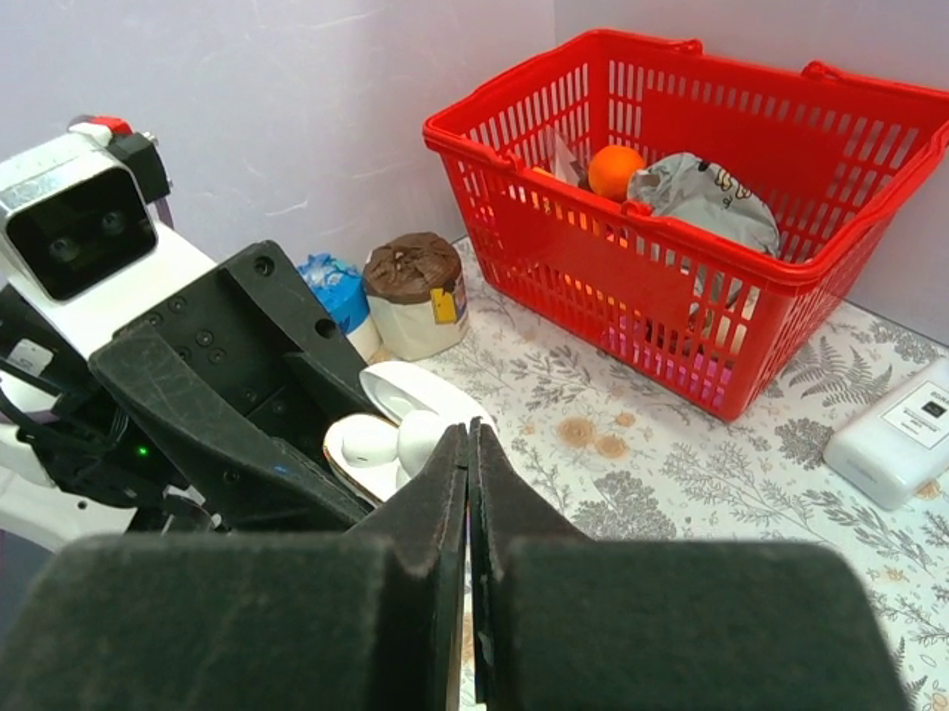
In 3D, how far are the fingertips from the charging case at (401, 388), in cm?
About 3.8 centimeters

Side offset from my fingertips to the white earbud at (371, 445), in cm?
Left 3.0 centimeters

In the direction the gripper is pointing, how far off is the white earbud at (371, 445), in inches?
About 0.5 inches

